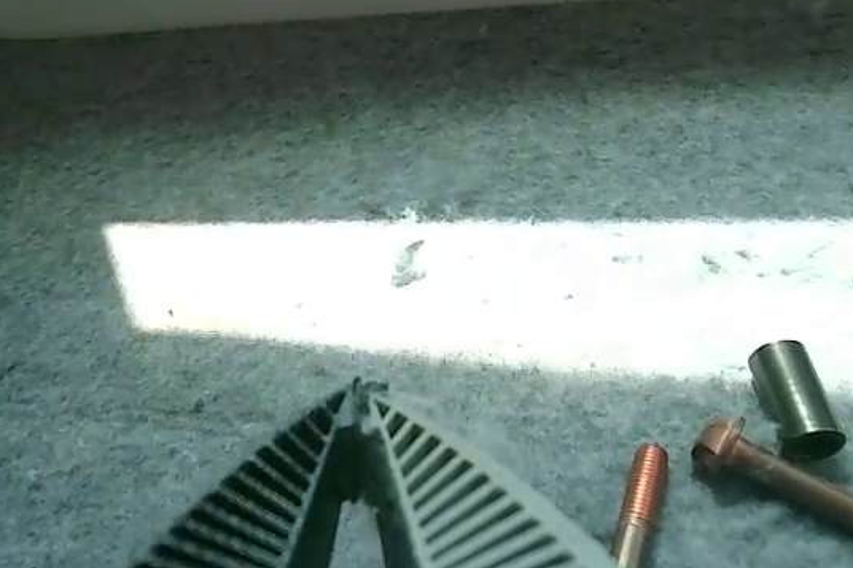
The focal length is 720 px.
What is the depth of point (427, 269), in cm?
29.6
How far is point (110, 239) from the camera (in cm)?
33.9
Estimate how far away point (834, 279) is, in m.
0.263
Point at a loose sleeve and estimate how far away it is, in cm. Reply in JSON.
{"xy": [794, 400], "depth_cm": 21.7}
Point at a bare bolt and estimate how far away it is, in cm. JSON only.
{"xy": [634, 489], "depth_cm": 21.3}
